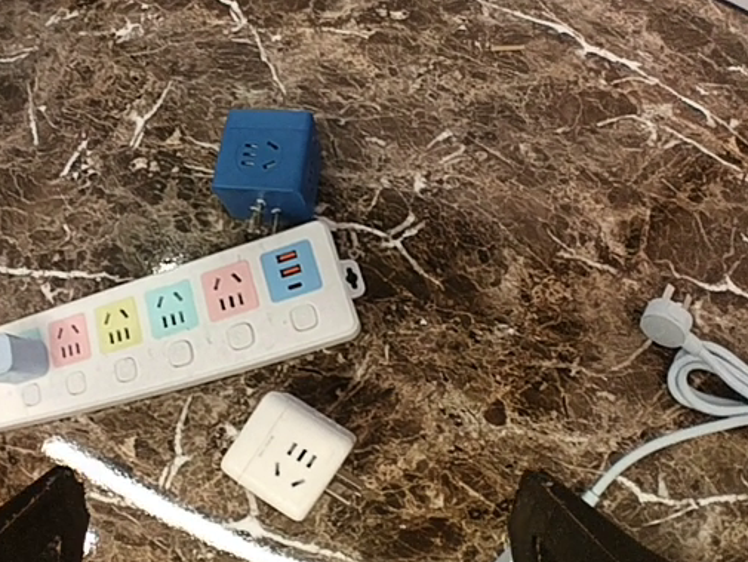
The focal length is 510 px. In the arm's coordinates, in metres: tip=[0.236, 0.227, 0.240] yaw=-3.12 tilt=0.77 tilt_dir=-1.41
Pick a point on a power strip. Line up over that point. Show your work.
Power strip: at (268, 301)
Spot straight below the gripper: (346, 444)
Offset right in the image ≈ -0.048 m
Offset up in the image ≈ 0.086 m
Image right, in the arm's axes = (cos(yaw), sin(yaw)) = (cos(-3.12), sin(-3.12)) = (-1.000, -0.022)
Image up, in the arm's axes = (-sin(yaw), cos(yaw)) = (0.022, -1.000)
Move = offset right × image right + offset up × image up = -0.048 × (-1.000, -0.022) + 0.086 × (0.022, -1.000) = (0.050, -0.085) m
Goal = tip + move = (0.236, 0.227) + (0.050, -0.085) = (0.286, 0.142) m
Length of the move = √(0.050² + (-0.085)²) = 0.099 m
Lined up before the move (within 0.02 m)? 0.099 ≥ 0.02, so no
